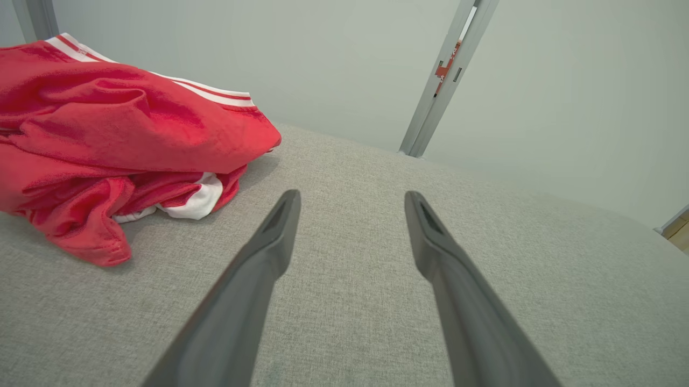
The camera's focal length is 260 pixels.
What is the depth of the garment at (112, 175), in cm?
18.5
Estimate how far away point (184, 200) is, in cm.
22.0
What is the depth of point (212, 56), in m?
0.660
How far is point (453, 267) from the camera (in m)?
0.072
